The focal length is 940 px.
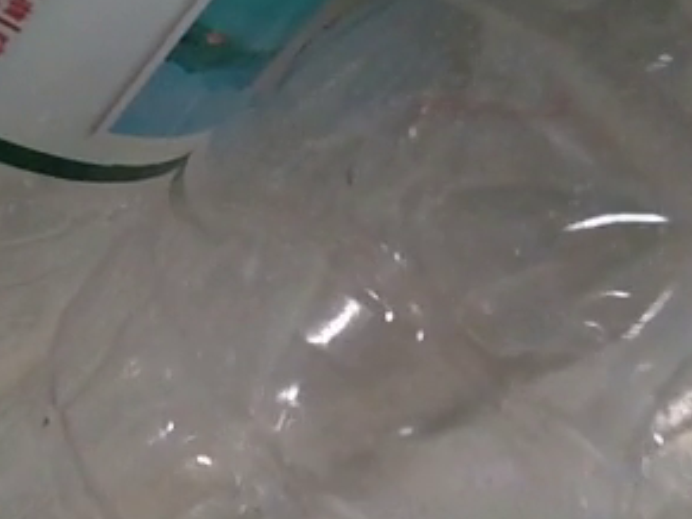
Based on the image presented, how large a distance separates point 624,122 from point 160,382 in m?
0.078

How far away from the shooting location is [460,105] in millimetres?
121

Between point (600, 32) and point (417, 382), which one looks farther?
point (417, 382)

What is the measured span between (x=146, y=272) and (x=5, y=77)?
7.2 centimetres

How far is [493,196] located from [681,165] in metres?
0.024

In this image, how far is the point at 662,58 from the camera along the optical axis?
11.3 centimetres

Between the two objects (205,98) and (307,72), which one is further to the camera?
(307,72)

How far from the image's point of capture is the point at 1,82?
70mm

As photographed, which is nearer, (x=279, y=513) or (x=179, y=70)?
(x=179, y=70)

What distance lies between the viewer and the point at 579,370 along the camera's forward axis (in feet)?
0.424

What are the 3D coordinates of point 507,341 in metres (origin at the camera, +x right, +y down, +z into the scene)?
(0.023, 0.012, 0.130)

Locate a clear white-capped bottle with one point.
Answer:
(429, 422)

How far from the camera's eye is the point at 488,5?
0.379 ft

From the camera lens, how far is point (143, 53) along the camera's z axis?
0.236 ft

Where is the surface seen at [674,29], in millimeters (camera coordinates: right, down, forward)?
(39, -27, 111)

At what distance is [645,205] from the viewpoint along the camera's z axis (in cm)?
11.9

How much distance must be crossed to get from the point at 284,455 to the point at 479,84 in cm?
6.4

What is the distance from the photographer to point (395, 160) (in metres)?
0.125
